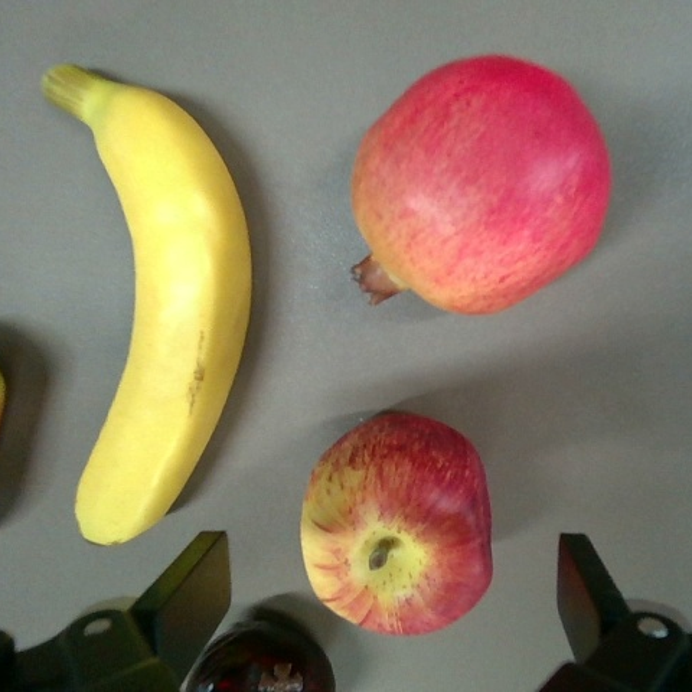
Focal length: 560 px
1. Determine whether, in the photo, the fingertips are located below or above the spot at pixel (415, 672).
In the photo, the fingertips are above the spot at pixel (415, 672).
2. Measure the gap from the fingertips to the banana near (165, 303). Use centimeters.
Estimated at 11.8cm.
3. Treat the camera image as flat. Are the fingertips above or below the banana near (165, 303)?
In the camera image, the fingertips are below the banana near (165, 303).
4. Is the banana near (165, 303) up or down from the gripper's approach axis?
Shift up.
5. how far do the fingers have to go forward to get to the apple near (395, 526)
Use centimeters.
Estimated 1.2cm.
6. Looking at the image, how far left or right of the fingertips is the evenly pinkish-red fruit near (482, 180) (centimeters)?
It comes to 2.4cm right.
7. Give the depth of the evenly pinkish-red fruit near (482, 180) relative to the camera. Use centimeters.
The depth is 14.2cm.
